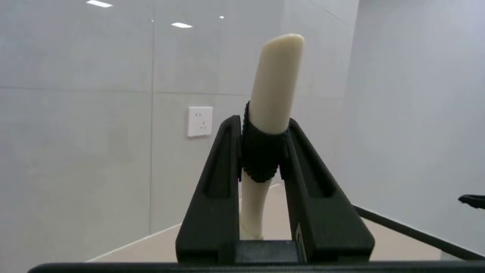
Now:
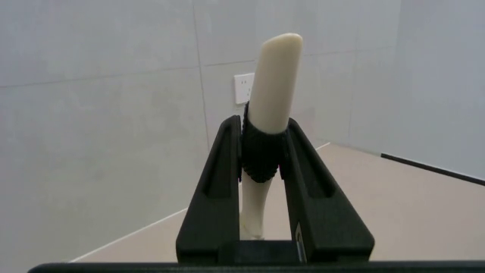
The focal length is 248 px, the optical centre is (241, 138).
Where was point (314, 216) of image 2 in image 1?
on the gripper
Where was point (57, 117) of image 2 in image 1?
out of view
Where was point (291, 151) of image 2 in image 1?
on the gripper
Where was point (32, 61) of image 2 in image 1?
out of view
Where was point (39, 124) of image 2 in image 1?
out of view
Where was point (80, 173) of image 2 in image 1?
out of view
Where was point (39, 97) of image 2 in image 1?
out of view
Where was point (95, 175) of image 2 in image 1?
out of view
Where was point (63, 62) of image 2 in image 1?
out of view
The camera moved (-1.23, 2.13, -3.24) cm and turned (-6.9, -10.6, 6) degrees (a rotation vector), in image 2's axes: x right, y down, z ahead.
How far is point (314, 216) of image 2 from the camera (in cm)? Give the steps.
Same point in image 1: it moves with the camera, so can't triangulate
Depth ≈ 6.9 cm
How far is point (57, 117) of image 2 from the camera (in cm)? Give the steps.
Same point in image 1: out of view, so can't triangulate
Depth ≈ 39.6 cm
